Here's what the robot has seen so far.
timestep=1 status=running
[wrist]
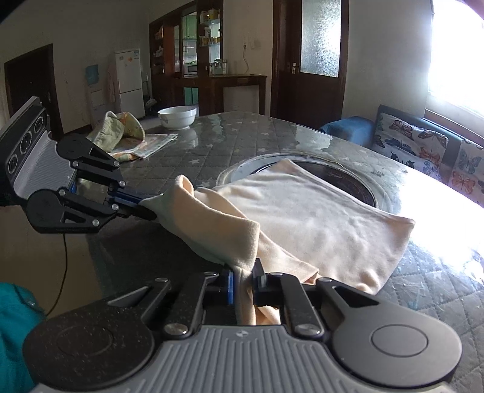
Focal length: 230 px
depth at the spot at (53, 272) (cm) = 22.5
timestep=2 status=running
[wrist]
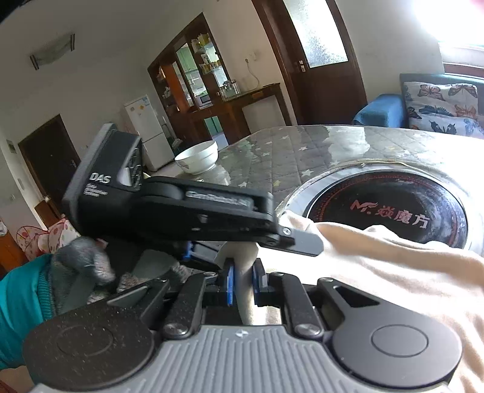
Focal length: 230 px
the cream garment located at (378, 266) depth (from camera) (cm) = 18.6
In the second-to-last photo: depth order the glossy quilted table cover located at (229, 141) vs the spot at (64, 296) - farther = glossy quilted table cover located at (229, 141)
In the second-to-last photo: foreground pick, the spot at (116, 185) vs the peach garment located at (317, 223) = spot at (116, 185)
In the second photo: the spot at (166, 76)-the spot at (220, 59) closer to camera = spot at (220, 59)
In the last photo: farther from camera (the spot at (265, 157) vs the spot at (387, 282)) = spot at (265, 157)
